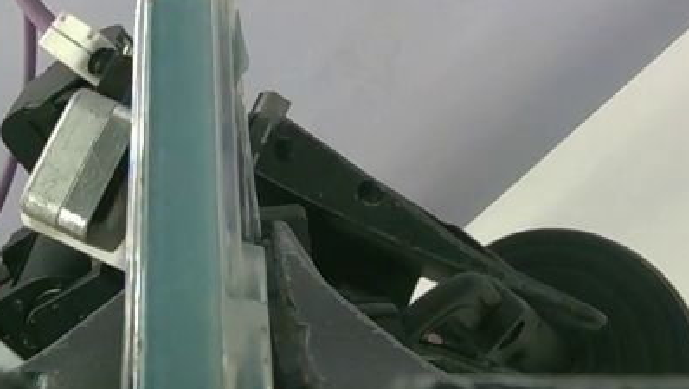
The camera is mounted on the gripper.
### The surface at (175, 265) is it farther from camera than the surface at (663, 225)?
nope

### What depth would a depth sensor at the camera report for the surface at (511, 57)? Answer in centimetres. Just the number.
70.2

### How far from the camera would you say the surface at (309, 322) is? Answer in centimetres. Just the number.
9.4

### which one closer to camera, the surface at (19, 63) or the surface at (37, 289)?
surface at (37, 289)

